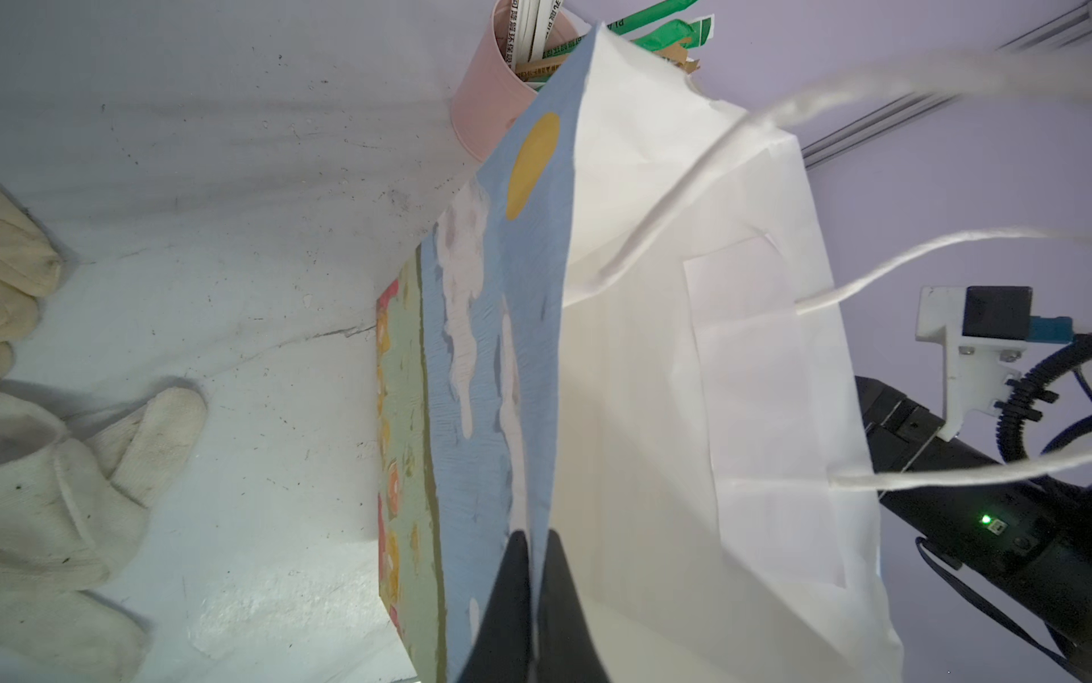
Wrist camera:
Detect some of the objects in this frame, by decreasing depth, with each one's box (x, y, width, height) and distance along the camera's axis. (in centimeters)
- pink cup: [450, 0, 128, 162], 34.3 cm
- green wrapped stick: [632, 19, 68, 33], 23.2 cm

